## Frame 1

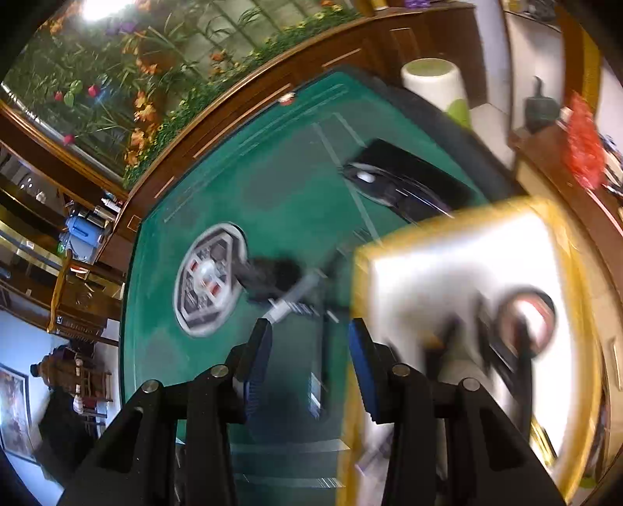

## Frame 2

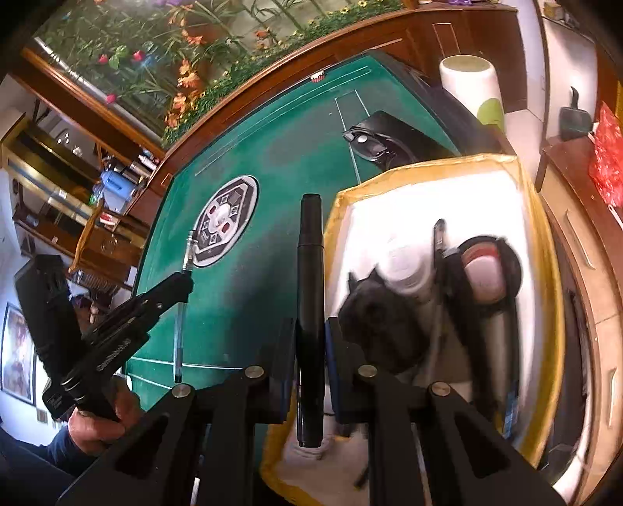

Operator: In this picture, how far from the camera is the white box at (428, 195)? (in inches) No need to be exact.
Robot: Around 7 inches
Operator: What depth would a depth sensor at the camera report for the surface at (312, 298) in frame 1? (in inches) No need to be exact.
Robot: Around 10 inches
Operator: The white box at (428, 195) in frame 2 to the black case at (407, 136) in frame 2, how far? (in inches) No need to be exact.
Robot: Around 4 inches
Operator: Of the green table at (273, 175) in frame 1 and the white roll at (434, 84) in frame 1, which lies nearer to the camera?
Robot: The green table
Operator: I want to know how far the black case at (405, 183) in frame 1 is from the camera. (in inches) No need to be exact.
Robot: Around 9 inches
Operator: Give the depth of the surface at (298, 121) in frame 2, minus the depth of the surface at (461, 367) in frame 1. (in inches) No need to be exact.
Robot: 11 inches
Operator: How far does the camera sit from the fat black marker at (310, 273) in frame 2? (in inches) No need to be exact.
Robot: Around 5 inches
